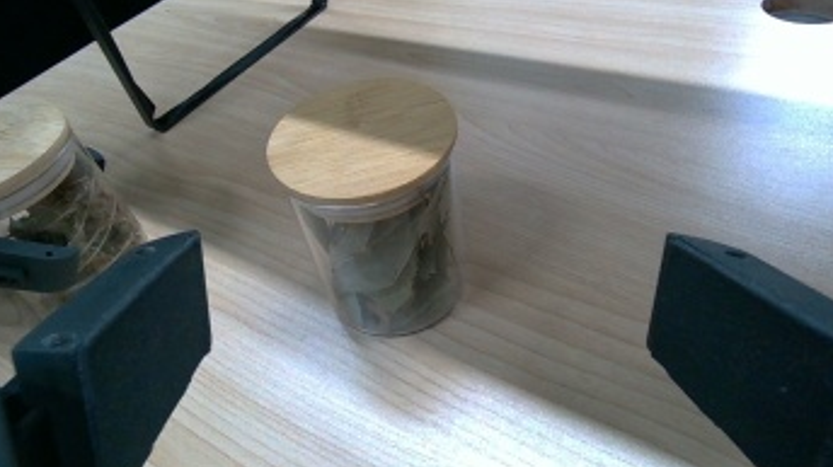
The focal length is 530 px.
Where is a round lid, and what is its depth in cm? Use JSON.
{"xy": [362, 141], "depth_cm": 18.0}
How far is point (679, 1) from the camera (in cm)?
37.0
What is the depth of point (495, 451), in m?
0.185
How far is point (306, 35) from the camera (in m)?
0.435
